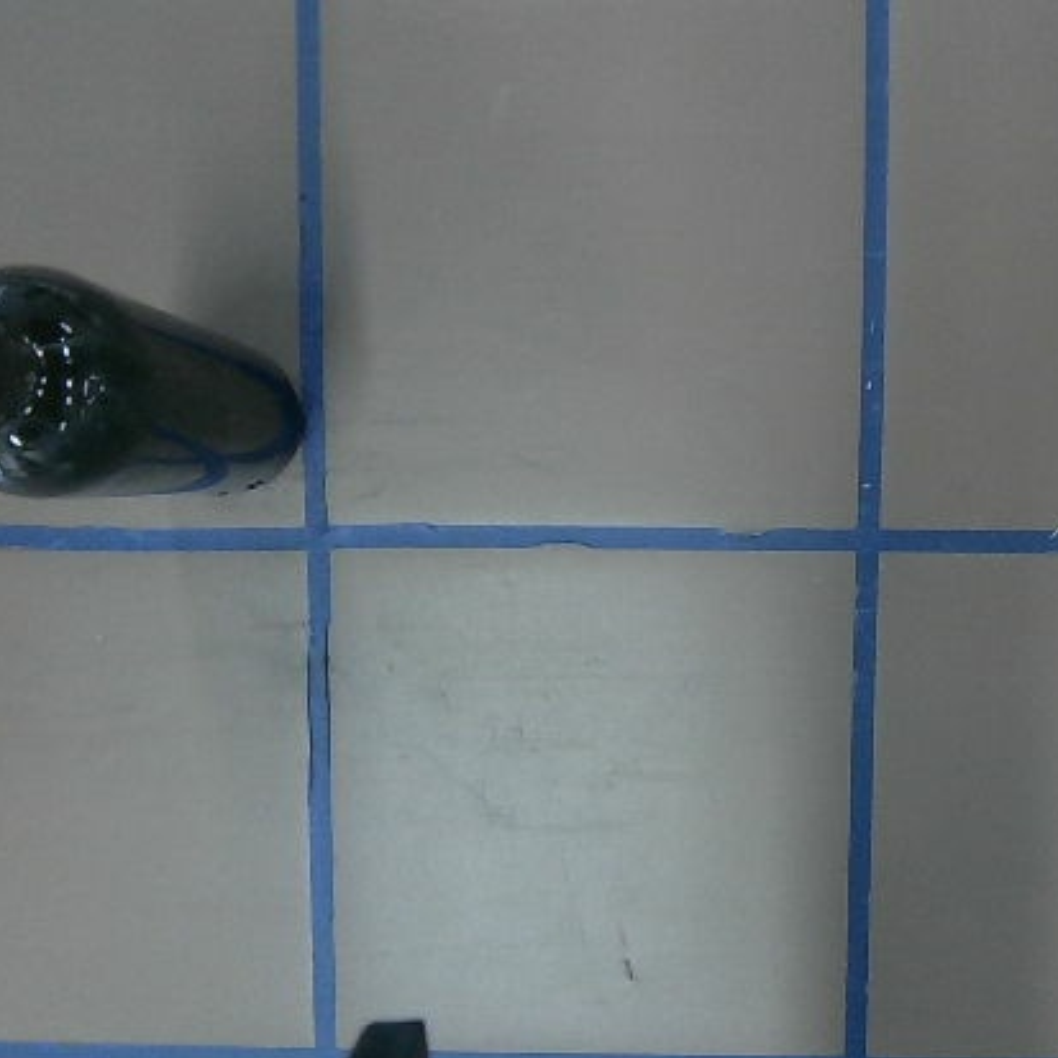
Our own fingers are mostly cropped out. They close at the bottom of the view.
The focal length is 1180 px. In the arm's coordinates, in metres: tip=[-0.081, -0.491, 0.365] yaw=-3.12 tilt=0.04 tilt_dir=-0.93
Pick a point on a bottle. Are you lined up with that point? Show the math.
Bottle: pixel (44, 382)
Going straight down, the gripper lands at: (739, 689)
Offset right in the image: about -0.207 m
Offset up in the image: about 0.113 m
Image right, in the arm's axes = (cos(yaw), sin(yaw)) = (cos(-3.12), sin(-3.12)) = (-1.000, -0.022)
Image up, in the arm's axes = (-sin(yaw), cos(yaw)) = (0.022, -1.000)
Move = offset right * image right + offset up * image up = -0.207 * (-1.000, -0.022) + 0.113 * (0.022, -1.000) = (0.209, -0.108) m
New position = tip + move = (-0.081, -0.491) + (0.209, -0.108) = (0.128, -0.599) m
Length of the move = sqrt(0.209^2 + (-0.108)^2) = 0.235 m
Lined up (within 0.02 m)? 0.235 >= 0.02, so no
